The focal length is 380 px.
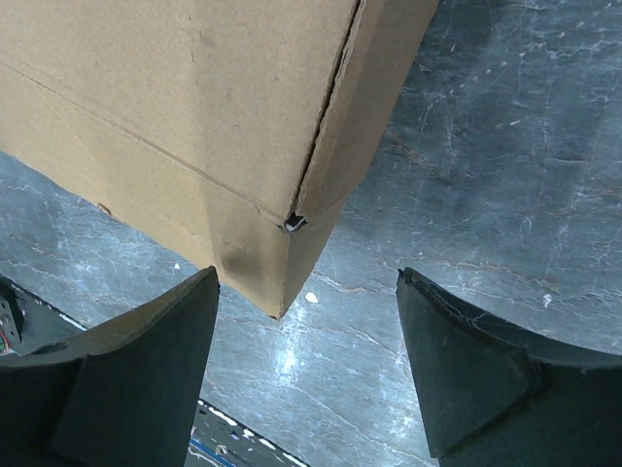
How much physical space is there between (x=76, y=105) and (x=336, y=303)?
146mm

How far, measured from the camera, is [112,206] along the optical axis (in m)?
0.17

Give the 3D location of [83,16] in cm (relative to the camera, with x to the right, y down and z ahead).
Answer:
(-6.9, -6.7, 11.4)

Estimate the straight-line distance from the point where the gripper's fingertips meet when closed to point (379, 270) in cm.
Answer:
4.9

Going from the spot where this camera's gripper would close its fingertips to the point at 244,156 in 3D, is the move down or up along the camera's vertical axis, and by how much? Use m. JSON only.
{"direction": "up", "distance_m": 0.040}

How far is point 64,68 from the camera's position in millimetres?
129

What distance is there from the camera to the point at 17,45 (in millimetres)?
134

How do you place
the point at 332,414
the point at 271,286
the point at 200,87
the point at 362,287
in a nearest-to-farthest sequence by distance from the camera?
the point at 200,87, the point at 271,286, the point at 362,287, the point at 332,414

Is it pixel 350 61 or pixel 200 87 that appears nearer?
pixel 350 61

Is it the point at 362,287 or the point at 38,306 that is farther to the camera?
the point at 38,306

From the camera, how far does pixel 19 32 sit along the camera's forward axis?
13.0cm

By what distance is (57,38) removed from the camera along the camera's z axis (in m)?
0.12

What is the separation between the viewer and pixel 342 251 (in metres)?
0.19

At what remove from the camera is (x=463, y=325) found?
89 mm

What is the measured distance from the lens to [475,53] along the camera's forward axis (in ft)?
0.43

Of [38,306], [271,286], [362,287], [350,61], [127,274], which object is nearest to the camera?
[350,61]

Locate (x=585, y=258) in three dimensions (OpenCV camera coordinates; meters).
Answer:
(0.104, 0.009, 0.142)

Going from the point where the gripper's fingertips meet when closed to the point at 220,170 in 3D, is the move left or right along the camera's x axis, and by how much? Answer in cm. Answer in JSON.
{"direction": "left", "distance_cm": 2.6}

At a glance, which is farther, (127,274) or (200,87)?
(127,274)

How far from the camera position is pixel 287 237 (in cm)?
11.7

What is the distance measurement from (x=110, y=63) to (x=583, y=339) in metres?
0.20

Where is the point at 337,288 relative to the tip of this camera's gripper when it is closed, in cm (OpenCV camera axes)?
(1.6, 1.1, 5.0)

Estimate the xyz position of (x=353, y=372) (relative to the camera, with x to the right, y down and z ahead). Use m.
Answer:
(0.025, 0.080, 0.220)

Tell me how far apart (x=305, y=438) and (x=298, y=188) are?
22.5 cm

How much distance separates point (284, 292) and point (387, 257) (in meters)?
0.06

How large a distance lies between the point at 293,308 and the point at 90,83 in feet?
0.48
